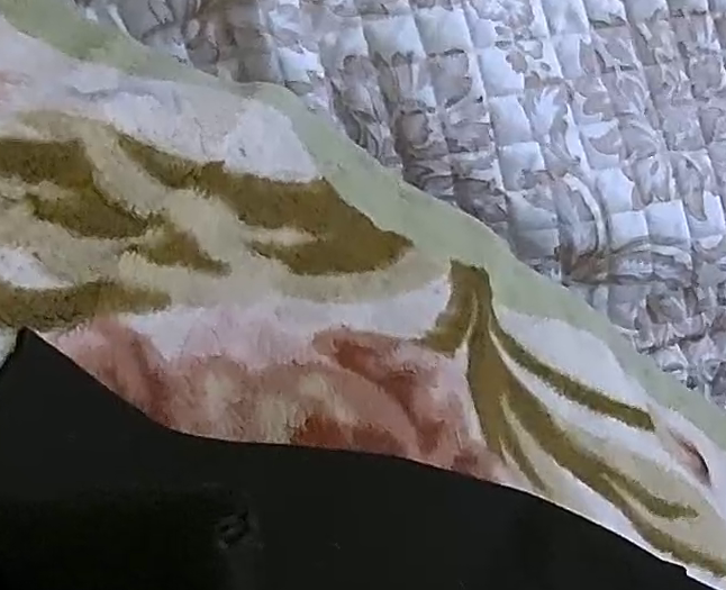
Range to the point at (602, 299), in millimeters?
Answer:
Depth: 536 millimeters.
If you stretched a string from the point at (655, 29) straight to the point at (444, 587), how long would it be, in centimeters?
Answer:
Approximately 44.4 centimeters.
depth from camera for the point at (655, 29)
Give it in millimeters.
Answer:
That's 465 millimeters.
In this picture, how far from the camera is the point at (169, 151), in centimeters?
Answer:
Maybe 27.6 centimeters.
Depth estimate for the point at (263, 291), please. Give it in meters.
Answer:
Somewhere near 0.294 meters.
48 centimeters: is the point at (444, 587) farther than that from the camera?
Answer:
No.
